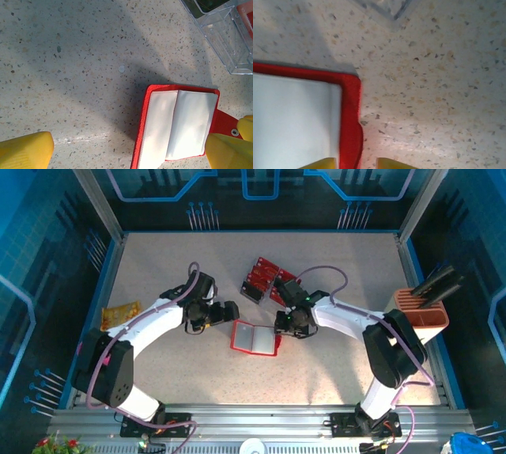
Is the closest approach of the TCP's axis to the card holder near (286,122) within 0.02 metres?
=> No.
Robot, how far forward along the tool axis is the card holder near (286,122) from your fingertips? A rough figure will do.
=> 0.05 metres.
